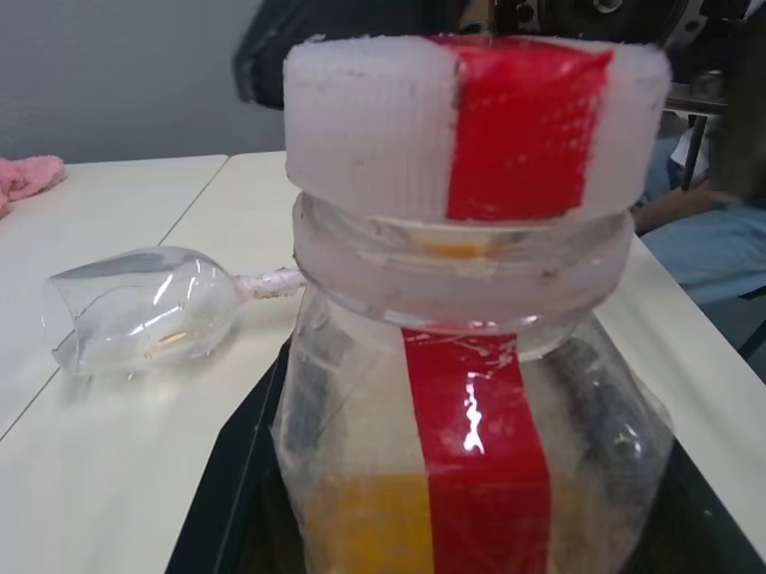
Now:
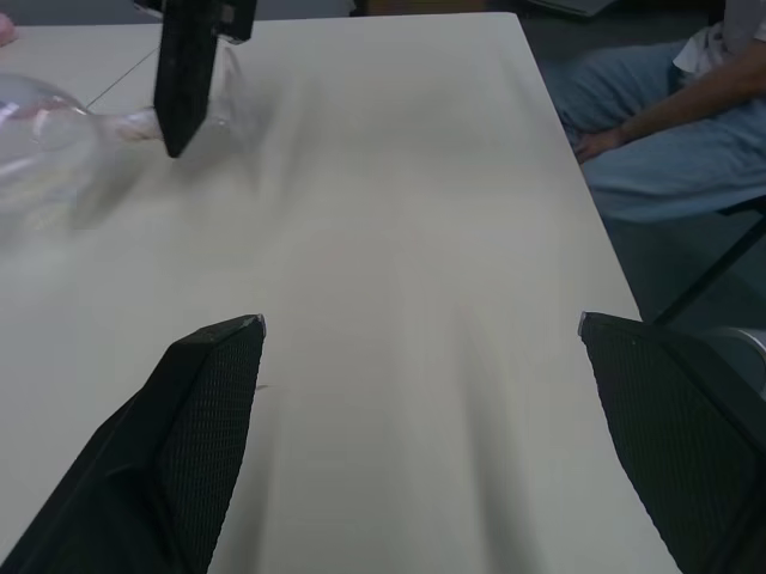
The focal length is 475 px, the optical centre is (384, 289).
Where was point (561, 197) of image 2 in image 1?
[686, 334]
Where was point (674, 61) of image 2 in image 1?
[671, 156]
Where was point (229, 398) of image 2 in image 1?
on the gripper
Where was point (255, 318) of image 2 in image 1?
on the gripper
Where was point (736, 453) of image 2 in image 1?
on the gripper
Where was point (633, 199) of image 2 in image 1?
hidden
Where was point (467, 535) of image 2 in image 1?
out of view
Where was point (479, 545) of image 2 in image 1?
out of view
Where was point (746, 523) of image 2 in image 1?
on the gripper
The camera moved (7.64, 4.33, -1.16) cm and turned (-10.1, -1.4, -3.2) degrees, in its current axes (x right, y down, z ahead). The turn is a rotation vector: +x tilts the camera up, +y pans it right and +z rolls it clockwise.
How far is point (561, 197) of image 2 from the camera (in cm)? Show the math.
In image 1: (686, 334)
Lens distortion: small
With the camera's turn undone = (686, 334) rotated by (10.1, 1.4, 3.2) degrees = (701, 267)
Disparity in x = 701 − 561 = 140 px
Pixels from centre = 701 − 384 = 317 px
Depth = (focal length × move right − pixels from centre × move ahead) ÷ disparity = (475 × 7.64 − 317 × (-1.16)) ÷ 140 = (3629 − (-367.72)) ÷ 140 = 3996.72 ÷ 140 = 28.5 cm
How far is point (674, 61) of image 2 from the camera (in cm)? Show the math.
In image 1: (671, 156)
Lens distortion: small
With the camera's turn undone = (671, 156) rotated by (10.1, 1.4, 3.2) degrees = (717, 76)
Disparity in x = 717 − 674 = 43 px
Pixels from centre = 717 − 384 = 333 px
Depth = (focal length × move right − pixels from centre × move ahead) ÷ disparity = (475 × 7.64 − 333 × (-1.16)) ÷ 43 = (3629 − (-386.28)) ÷ 43 = 4015.28 ÷ 43 = 93.4 cm
